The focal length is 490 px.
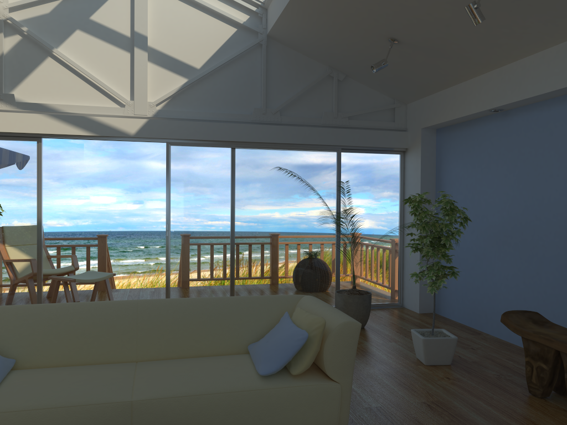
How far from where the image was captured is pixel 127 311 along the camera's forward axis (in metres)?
3.08

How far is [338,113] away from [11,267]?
399 cm

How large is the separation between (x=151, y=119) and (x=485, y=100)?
3.42m

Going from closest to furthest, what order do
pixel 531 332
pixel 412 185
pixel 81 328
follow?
pixel 81 328 → pixel 531 332 → pixel 412 185

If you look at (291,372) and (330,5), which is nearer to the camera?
(291,372)

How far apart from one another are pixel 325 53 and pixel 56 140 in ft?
25.6

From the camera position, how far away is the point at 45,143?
1092 centimetres

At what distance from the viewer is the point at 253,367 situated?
277 cm

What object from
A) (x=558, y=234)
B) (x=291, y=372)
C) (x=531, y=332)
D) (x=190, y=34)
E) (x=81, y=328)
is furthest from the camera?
(x=190, y=34)

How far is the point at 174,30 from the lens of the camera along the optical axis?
5.47m

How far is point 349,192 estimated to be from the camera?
545 centimetres

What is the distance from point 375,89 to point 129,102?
2.92 meters

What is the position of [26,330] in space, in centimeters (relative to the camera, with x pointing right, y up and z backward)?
(-150, -69, -287)

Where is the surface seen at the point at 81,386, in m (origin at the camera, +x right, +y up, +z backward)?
(-1.02, -0.88, -2.48)

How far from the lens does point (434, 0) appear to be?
12.7 ft

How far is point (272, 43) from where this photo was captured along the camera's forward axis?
5.75 metres

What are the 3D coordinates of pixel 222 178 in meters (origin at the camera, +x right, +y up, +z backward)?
(-0.69, 0.39, -5.61)

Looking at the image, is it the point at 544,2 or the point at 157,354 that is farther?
the point at 544,2

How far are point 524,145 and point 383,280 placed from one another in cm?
245

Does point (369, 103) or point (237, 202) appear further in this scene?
point (369, 103)

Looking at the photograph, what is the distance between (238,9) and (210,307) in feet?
12.6

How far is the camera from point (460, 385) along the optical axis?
3515mm

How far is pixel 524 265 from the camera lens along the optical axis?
14.6 ft
